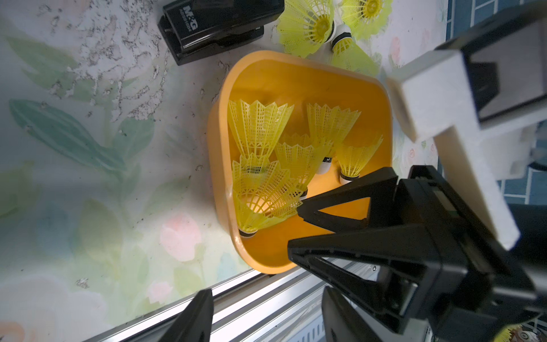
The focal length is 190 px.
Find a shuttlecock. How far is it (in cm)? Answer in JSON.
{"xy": [306, 18], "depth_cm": 21.4}
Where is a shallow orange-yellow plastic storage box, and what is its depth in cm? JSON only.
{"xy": [270, 76], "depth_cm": 16.5}
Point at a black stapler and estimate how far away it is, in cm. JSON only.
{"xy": [204, 27], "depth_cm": 14.1}
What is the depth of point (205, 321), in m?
0.080
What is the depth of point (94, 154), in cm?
14.0
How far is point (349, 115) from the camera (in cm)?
21.2
